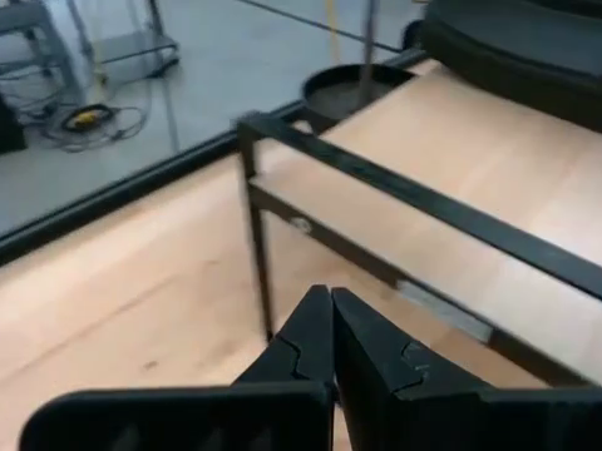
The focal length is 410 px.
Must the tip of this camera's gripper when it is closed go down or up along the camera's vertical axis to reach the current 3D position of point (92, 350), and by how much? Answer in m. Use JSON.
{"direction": "down", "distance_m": 0.068}

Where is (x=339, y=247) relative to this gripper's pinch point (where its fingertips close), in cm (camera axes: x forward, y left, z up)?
(5.9, -0.8, 1.1)

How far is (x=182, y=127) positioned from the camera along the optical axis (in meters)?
1.97

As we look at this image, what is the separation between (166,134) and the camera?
1923 mm

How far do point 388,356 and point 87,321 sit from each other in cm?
29.4

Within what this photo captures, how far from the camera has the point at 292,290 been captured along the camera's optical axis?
32.6 centimetres

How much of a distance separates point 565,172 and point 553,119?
52 mm

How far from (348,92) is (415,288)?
0.28m

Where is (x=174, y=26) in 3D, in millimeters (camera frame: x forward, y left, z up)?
(2822, 884, 1390)

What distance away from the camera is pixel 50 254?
1.136 feet

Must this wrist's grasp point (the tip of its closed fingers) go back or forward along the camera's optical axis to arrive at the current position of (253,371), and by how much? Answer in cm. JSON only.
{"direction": "back", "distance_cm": 4.7}

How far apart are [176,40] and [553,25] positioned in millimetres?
2836

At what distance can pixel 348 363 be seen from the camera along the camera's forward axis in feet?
0.28

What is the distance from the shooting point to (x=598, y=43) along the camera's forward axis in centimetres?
24.9

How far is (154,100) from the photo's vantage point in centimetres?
214.6

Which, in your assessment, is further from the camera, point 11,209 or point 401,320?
point 11,209

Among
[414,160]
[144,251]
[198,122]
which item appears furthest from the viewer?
[198,122]

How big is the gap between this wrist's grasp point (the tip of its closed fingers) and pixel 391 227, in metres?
0.07

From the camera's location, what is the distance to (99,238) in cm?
36.2

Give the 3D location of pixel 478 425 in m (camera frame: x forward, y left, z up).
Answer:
(0.039, -0.017, -0.019)

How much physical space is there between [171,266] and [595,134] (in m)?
0.31

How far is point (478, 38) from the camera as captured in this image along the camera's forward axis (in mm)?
252

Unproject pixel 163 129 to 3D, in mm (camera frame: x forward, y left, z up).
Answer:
(1957, 667, 465)

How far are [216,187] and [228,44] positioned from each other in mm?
2607

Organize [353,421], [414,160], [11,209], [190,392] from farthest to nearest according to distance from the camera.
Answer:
[11,209], [414,160], [353,421], [190,392]

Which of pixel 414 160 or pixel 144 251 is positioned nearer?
pixel 414 160

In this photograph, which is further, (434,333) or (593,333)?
(434,333)
